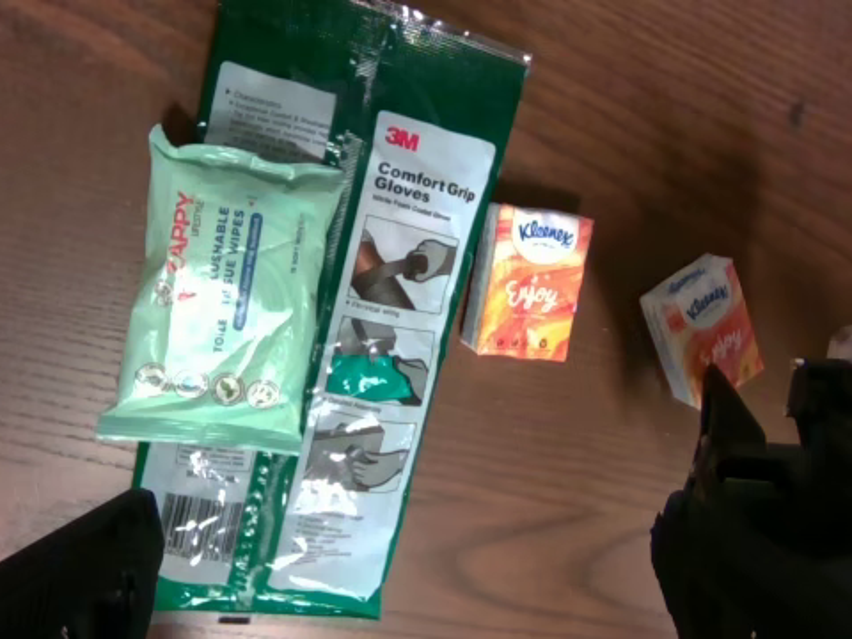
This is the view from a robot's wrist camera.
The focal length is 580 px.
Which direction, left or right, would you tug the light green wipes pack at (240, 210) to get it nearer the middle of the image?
Right.
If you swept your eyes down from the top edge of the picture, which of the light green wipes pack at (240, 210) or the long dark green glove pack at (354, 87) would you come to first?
The long dark green glove pack.
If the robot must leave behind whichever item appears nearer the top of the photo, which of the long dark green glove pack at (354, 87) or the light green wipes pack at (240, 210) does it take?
The light green wipes pack.
